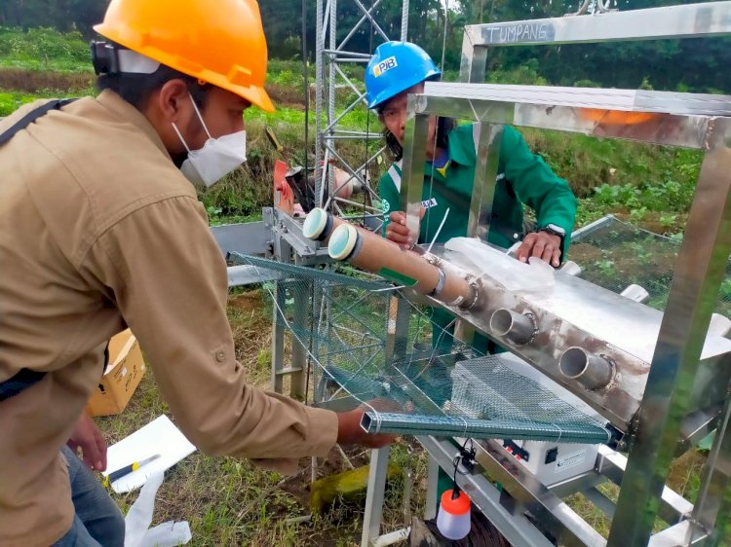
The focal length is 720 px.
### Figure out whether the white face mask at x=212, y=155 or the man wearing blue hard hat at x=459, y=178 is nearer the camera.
The white face mask.

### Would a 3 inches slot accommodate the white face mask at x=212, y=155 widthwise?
Nope.

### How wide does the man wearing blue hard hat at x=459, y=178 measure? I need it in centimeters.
43.5 centimeters.

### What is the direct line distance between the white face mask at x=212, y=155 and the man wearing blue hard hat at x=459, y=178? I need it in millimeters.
866 millimeters.

